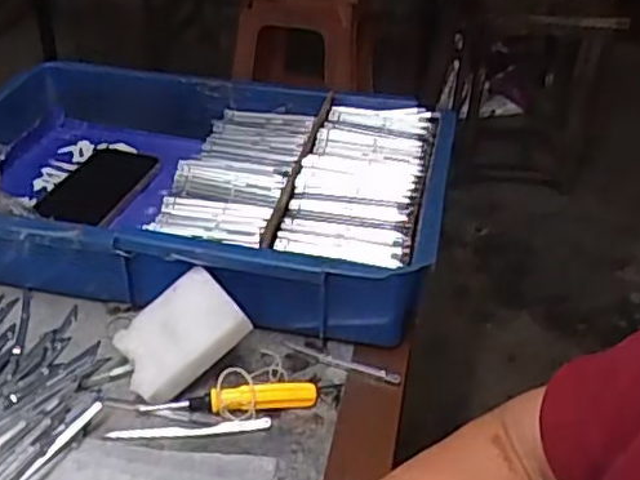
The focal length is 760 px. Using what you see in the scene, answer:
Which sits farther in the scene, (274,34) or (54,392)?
(274,34)

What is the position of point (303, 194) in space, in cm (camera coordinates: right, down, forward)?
(-1.3, -3.5, 58.6)

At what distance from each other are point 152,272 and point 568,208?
4.485ft

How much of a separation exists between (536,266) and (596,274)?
11.3cm

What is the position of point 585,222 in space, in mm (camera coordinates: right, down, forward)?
(566, -37, 1676)

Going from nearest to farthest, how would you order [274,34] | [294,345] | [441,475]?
[441,475] → [294,345] → [274,34]

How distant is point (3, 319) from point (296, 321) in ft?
0.727

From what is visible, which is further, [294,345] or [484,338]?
[484,338]

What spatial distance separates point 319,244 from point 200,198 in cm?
12.1

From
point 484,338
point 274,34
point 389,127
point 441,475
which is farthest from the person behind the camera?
point 274,34

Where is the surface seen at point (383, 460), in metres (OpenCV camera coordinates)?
(0.038, 0.134, 0.467)

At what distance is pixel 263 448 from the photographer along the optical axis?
47.3 cm

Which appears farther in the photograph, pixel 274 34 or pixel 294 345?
pixel 274 34

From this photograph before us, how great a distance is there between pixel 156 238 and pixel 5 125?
28.4 centimetres

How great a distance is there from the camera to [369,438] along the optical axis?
484mm

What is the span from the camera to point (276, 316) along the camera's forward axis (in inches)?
21.60

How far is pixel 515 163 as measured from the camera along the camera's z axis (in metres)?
1.837

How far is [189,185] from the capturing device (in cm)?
61.7

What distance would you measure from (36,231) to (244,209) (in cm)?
16.0

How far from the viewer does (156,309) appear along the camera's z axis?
51.5 cm

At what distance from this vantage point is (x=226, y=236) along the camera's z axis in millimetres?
579

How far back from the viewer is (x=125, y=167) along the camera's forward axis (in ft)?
2.387

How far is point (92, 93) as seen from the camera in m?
0.759
